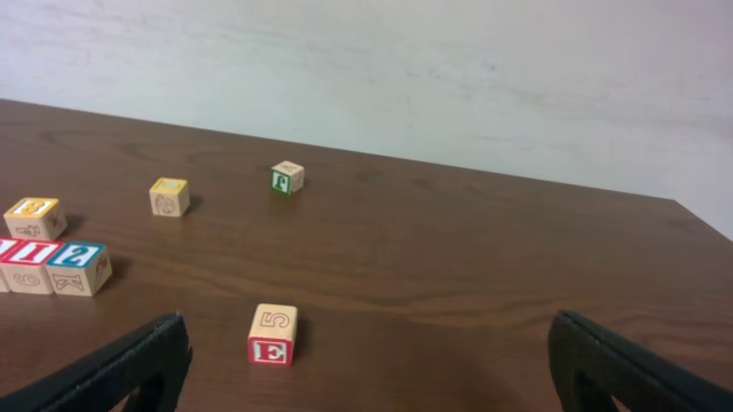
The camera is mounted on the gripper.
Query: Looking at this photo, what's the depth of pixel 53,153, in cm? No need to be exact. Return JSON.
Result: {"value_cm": 47}
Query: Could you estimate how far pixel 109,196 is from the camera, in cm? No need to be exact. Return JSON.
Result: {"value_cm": 41}
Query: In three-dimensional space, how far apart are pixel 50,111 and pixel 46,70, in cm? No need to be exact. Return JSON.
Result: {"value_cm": 8}
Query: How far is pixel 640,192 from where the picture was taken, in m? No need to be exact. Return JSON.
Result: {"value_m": 0.65}
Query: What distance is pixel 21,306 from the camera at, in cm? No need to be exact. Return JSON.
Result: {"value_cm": 28}
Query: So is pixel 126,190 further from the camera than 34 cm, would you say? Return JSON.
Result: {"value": true}
